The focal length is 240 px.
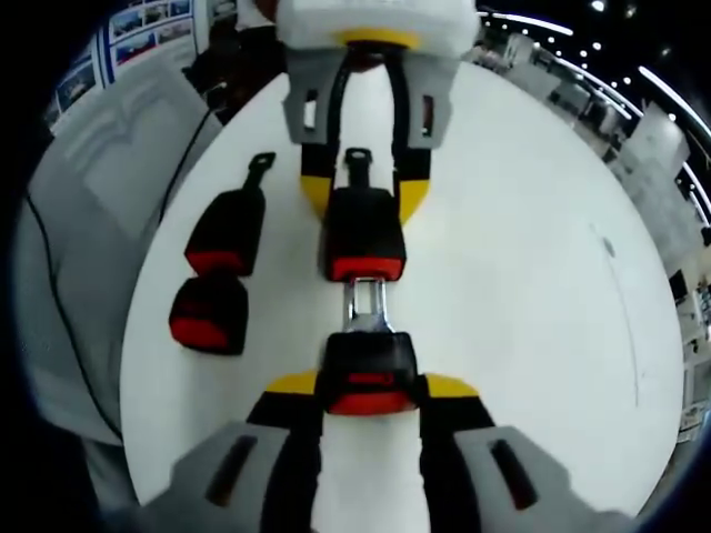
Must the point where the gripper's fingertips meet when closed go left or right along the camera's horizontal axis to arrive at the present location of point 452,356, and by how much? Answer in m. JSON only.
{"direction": "right", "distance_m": 0.055}

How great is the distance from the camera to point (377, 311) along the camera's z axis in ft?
0.487

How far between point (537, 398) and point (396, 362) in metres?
0.127

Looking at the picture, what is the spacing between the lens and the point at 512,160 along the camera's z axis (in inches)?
10.87

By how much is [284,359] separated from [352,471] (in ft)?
0.272

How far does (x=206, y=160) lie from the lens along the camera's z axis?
0.745 feet

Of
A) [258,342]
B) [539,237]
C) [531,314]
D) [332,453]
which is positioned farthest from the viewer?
[539,237]

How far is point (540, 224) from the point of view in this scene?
0.212 metres

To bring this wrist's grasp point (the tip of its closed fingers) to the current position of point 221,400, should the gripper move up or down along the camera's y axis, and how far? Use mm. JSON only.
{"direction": "down", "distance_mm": 21}

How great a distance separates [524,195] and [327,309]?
0.271 meters

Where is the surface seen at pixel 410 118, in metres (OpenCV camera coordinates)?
(0.027, -0.089, 0.113)

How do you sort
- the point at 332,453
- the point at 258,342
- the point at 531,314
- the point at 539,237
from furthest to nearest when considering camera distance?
the point at 539,237 > the point at 531,314 > the point at 258,342 > the point at 332,453

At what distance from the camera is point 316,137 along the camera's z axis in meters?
0.123

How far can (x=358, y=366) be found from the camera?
114 mm

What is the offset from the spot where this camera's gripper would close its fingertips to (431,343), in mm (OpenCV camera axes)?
(41, -15, 19)

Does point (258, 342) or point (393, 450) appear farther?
point (258, 342)

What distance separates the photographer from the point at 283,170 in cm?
21.6

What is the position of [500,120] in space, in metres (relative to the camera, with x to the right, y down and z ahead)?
(0.299, -0.330, 0.368)

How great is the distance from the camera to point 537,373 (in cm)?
13.4

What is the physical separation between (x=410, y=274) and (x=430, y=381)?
8.6cm

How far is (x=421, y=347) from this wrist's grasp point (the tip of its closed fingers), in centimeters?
4.0

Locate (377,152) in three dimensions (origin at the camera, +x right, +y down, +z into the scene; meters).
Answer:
(0.016, -0.134, 0.240)

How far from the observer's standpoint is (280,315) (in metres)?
0.146

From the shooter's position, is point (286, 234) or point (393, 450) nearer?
point (393, 450)

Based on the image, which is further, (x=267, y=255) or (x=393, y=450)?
(x=267, y=255)

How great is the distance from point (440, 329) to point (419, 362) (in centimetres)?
2.7

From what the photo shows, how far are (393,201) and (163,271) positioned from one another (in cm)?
20.5
